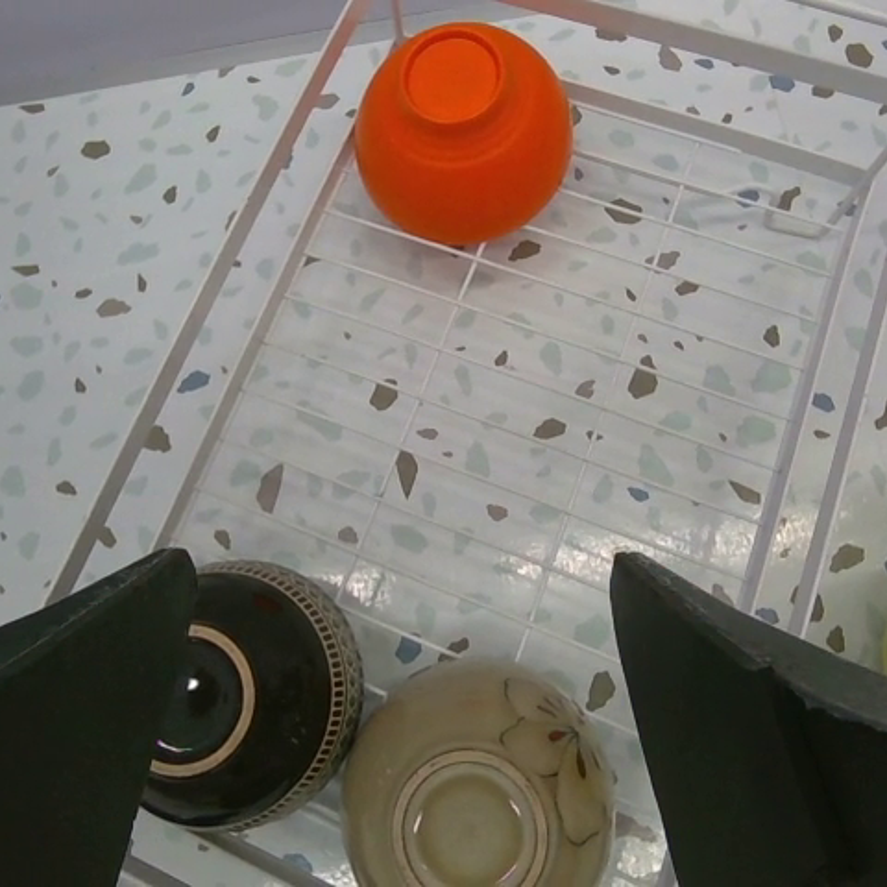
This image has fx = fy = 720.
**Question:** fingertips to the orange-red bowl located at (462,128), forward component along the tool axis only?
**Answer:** 23.8 centimeters

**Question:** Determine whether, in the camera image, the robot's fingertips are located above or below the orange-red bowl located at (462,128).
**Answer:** below

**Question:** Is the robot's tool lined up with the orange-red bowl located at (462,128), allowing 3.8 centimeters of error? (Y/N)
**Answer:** Y

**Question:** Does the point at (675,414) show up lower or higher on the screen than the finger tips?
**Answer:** higher

